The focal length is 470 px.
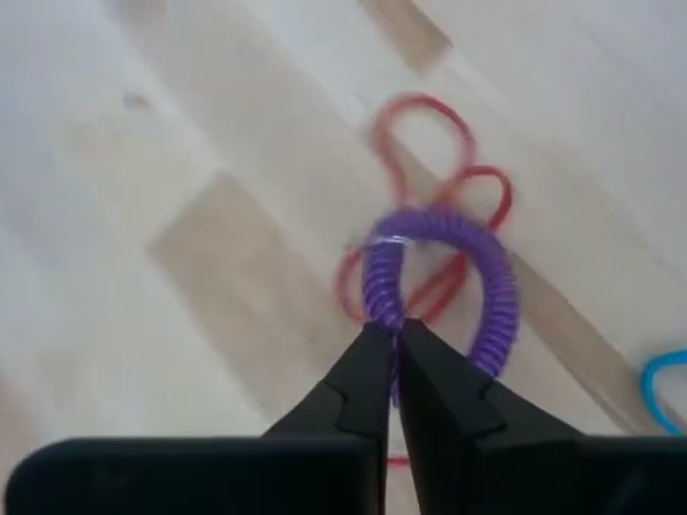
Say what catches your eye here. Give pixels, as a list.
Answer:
- purple coiled band (494, 292)

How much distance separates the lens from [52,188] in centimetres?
20.1

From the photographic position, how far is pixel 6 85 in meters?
0.212

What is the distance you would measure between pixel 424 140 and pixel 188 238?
0.316 feet

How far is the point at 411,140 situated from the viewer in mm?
159

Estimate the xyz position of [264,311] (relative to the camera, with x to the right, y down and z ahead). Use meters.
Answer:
(-0.029, 0.020, 0.170)

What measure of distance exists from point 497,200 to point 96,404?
174mm

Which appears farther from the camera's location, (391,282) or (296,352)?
(296,352)

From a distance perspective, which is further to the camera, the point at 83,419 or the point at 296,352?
the point at 83,419

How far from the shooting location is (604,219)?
0.462ft

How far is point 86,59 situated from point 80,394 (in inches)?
5.58

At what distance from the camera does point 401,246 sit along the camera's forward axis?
142 mm

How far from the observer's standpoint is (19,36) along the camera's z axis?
0.694ft

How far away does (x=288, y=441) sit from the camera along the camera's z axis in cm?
3.5

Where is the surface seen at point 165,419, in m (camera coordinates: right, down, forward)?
(-0.069, 0.063, 0.179)

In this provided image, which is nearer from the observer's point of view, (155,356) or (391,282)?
(391,282)

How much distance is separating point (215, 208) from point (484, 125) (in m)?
0.102

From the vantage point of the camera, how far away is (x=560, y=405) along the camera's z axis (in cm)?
14.1
